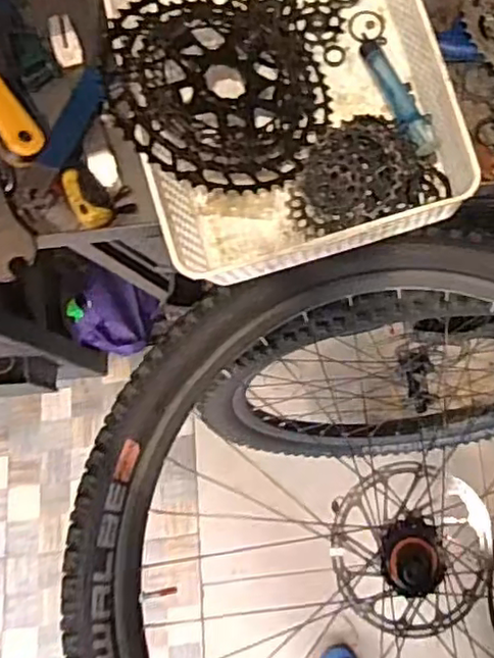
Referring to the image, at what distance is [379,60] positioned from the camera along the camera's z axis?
54.0 cm

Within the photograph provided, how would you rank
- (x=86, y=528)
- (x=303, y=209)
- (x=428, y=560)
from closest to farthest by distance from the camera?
(x=303, y=209)
(x=428, y=560)
(x=86, y=528)

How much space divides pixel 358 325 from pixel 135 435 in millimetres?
269

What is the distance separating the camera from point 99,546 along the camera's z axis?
2.329 ft

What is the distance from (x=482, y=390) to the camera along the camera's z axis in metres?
1.296

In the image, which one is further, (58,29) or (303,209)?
(58,29)

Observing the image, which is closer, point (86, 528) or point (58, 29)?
point (58, 29)

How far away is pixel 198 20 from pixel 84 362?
96.8cm

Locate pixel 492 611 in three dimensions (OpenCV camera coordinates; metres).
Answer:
(0.481, 0.534, 1.223)

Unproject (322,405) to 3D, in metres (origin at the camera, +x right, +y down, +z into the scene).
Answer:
(0.159, 0.140, 1.259)

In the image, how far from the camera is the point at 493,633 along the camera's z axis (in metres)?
1.217

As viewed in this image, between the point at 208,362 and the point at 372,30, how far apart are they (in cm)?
38.8

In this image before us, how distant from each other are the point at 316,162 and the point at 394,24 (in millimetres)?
167

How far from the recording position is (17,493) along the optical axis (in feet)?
4.911

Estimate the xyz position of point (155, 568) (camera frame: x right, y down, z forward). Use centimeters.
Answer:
(-15.8, 46.3, 140.2)

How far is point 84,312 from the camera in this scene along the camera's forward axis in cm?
129.7

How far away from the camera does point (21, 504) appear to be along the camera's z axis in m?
1.492

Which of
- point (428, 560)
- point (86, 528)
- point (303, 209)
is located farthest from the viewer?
point (86, 528)

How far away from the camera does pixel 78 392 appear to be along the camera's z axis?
4.910ft

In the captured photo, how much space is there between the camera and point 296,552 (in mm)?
1370

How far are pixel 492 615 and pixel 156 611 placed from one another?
0.650 meters

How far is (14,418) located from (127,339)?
0.427m
